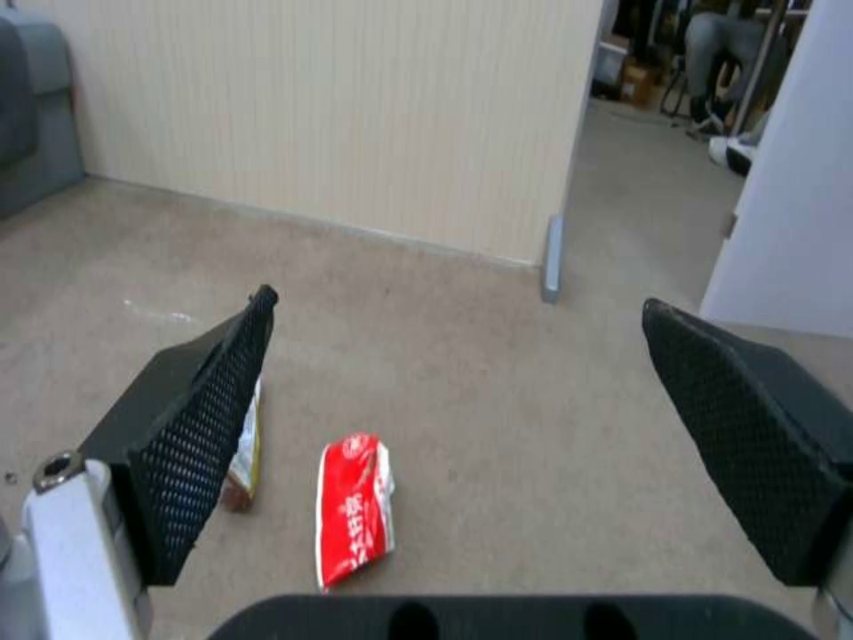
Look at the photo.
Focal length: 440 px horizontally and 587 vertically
Q1. If I'm looking through this camera, how far away is the red packet seen at (354, 509) in m?
A1. approximately 0.504 m

Q2. The red packet seen at (354, 509) — how wide is it in reality in m?
A2. approximately 0.094 m

